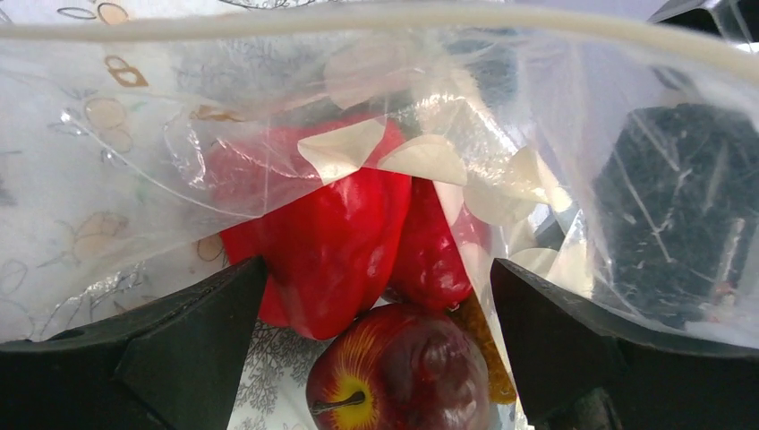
Does the bag located at (601, 184) have to shift right to be in line with the gripper, which stays put? Nope.
If the robot picked up the bag located at (601, 184), would it need to carry it left or right to reach the red apple located at (399, 374)? Left.
Would a person carrying the red pepper located at (325, 239) over to the bag located at (601, 184) have to move it toward the right or the left side of the photo? Right.
would the bag located at (601, 184) travel farther from the camera or closer to it on its way to the red apple located at (399, 374)? Closer.
